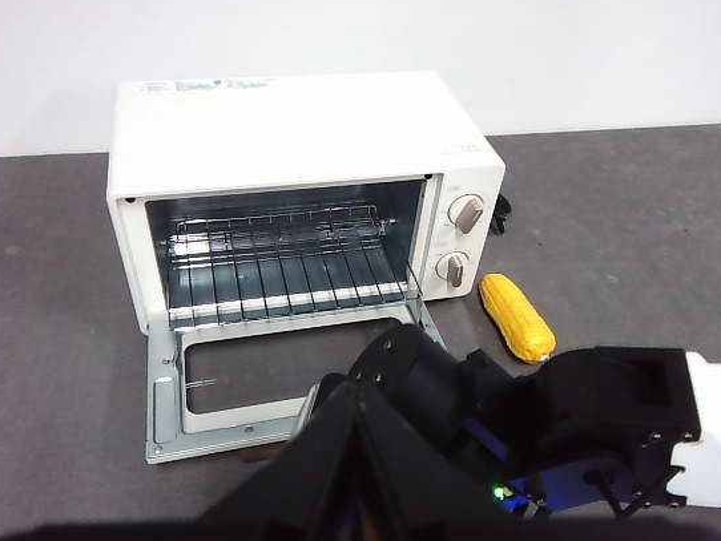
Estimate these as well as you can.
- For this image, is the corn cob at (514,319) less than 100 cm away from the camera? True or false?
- true
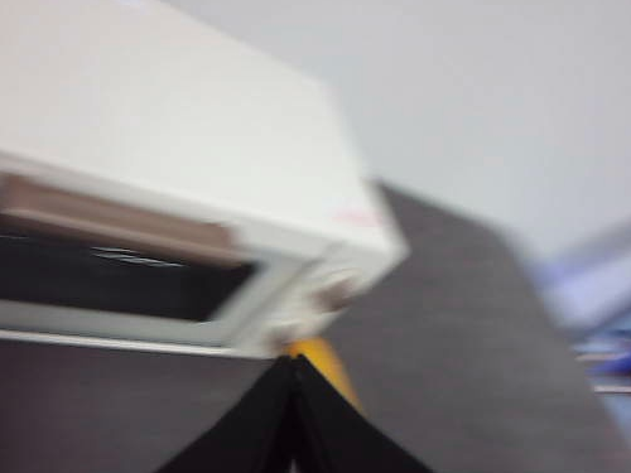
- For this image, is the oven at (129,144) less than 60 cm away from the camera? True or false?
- true
